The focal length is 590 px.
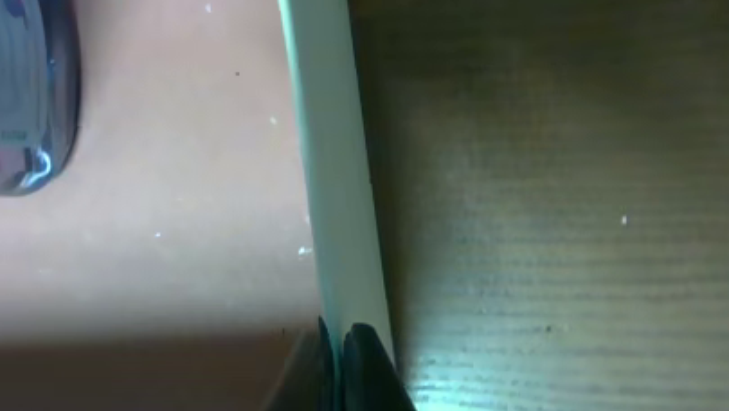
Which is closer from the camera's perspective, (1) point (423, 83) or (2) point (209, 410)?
(1) point (423, 83)

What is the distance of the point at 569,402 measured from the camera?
18.0 centimetres

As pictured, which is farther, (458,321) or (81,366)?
(81,366)

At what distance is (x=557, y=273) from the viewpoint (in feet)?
0.578

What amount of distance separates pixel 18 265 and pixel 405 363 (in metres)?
0.139

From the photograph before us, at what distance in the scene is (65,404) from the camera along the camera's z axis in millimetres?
205

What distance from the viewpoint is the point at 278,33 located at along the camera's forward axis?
18.1cm

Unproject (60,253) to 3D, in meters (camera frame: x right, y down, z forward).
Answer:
(-0.106, 0.017, 0.200)

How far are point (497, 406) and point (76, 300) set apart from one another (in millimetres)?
144

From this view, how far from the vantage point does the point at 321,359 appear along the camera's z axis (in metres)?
0.081

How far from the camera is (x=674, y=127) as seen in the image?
0.549 ft

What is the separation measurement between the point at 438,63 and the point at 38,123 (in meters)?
0.124

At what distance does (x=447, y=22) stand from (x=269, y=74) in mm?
58

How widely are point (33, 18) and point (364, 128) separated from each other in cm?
10.8

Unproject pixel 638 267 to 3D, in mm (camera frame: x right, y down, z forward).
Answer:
(78, 18, 173)

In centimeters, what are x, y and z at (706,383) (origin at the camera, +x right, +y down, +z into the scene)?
(9.7, 5.0, 17.4)

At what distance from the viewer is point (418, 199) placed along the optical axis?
0.590ft

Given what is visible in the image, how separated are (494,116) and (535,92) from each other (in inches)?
0.53

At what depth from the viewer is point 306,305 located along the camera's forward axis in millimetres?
188

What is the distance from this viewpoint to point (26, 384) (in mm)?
207

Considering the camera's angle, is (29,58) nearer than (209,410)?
Yes
